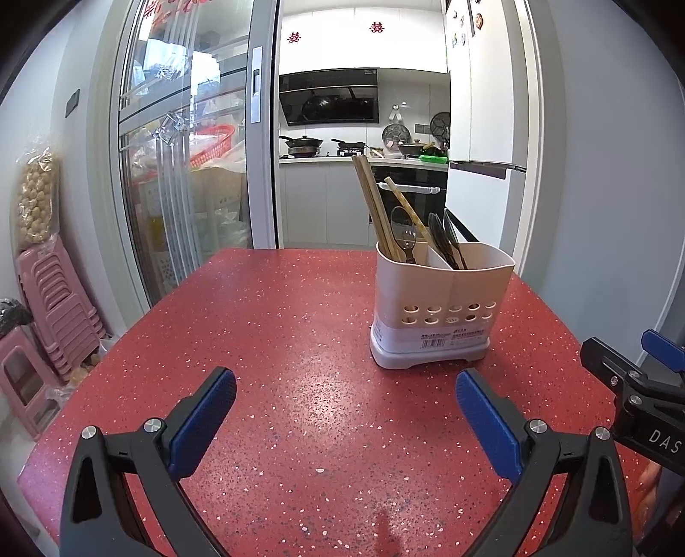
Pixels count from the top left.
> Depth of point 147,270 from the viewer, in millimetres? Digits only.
870
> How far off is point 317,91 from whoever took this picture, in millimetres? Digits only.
1839
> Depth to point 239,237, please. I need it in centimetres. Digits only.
82.7
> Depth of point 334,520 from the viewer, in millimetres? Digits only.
145
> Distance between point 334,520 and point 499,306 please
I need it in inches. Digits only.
10.9
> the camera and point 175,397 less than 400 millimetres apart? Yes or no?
yes
